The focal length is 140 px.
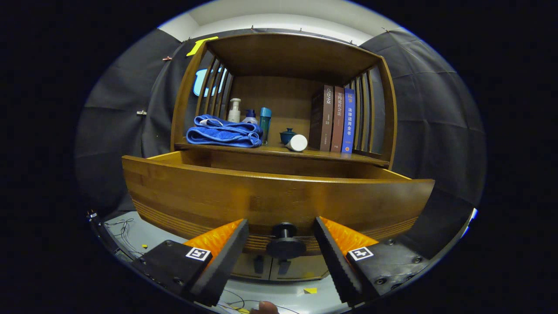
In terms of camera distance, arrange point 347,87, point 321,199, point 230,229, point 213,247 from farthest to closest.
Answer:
point 347,87, point 321,199, point 230,229, point 213,247

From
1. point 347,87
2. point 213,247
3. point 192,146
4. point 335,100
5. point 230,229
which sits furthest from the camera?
point 347,87

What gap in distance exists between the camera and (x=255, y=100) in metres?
0.573

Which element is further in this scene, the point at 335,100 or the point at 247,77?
the point at 247,77

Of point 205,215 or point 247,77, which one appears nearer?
point 205,215

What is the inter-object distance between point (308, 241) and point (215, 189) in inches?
4.95

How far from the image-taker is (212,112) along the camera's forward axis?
0.439 m

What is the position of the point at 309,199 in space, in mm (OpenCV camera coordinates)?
(26, 42, 137)

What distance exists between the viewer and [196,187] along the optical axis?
0.431 feet

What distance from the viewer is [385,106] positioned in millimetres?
279

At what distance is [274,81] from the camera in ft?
1.827

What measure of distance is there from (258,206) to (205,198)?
0.060 metres

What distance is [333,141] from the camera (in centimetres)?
45.6

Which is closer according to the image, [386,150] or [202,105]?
[386,150]

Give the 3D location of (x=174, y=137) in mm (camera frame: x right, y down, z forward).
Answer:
(-255, -68, 258)

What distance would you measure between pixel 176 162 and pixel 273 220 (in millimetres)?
246

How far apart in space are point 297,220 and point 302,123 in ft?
1.750

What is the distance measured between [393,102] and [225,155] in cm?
46.8

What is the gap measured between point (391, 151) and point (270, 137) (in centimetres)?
47.4

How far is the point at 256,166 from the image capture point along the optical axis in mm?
352

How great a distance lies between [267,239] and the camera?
14.3cm

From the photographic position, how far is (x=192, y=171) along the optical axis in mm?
128

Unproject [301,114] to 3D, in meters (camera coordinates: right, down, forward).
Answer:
(0.079, -0.245, 0.589)
